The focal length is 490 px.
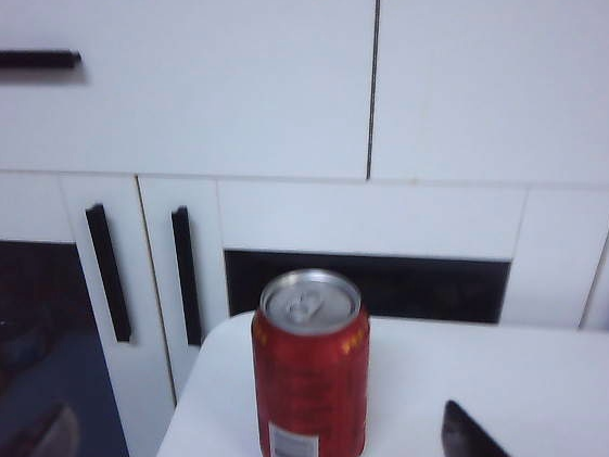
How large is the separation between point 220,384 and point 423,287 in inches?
7.81

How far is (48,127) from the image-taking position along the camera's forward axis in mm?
408

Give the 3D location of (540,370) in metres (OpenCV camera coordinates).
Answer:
(0.176, 0.106, 0.375)

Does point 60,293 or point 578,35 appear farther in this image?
point 60,293

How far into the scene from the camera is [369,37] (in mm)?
346

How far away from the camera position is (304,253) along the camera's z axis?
1.451 ft

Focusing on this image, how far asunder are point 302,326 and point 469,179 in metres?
0.211

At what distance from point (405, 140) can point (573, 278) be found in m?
0.191

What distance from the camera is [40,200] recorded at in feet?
1.453

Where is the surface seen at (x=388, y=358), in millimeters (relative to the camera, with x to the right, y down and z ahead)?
(64, 100, 383)

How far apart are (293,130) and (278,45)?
65 mm

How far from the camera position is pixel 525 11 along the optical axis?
12.88 inches

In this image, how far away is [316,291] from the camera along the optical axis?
276mm

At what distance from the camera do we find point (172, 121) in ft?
1.297

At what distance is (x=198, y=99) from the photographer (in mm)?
384

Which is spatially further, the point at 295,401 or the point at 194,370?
the point at 194,370

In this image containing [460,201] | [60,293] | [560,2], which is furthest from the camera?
[60,293]

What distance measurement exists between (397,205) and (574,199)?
5.31 inches

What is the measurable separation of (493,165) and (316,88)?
0.148 m

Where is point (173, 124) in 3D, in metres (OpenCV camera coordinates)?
(-0.106, -0.084, 0.397)

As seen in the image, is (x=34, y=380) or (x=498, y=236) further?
(x=34, y=380)

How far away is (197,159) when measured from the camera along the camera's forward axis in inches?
16.14

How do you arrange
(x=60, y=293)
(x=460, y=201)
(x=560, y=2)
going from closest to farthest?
(x=560, y=2) → (x=460, y=201) → (x=60, y=293)
